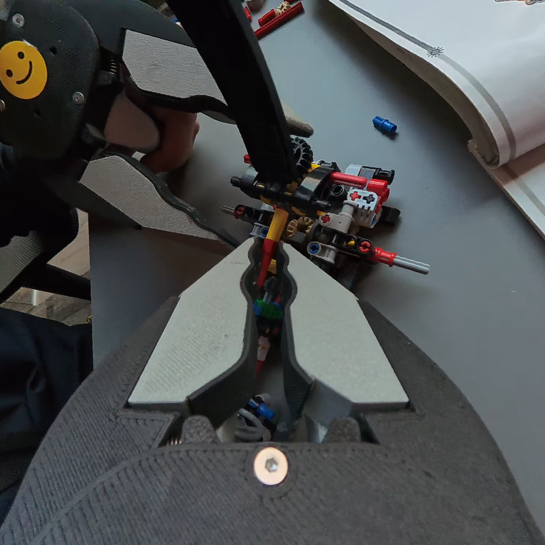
**Which is more close to camera, point <178, 286> or point <480, 255>? Tell me briefly.**
Point <178, 286> and point <480, 255> differ in depth, and the closer of them is point <480, 255>.

**Is point <110, 158> nearer to the camera than point <11, 406>, or the other way round? Tell me briefly.**
Comparing point <11, 406> with point <110, 158>, the nearer to the camera is point <110, 158>.

**How much distance separates the camera from point <526, 71>? No need to be exact. Tell me briefly.**
From the viewpoint of this photo, point <526, 71> is 11cm away.

**the depth at point <59, 328>? No need to be exact. Tell me briefly.**
Seen from the camera, point <59, 328> lies at a depth of 35cm.

**What depth does the camera see point <534, 74> at? No need to be exact. Tell me briefly.**
In camera coordinates, point <534, 74> has a depth of 11cm.

**How far is point <526, 71> located from point <59, 328>? No need to be exact. Tell me briefly.**
The actual distance between point <526, 71> and point <59, 328> is close to 46cm.

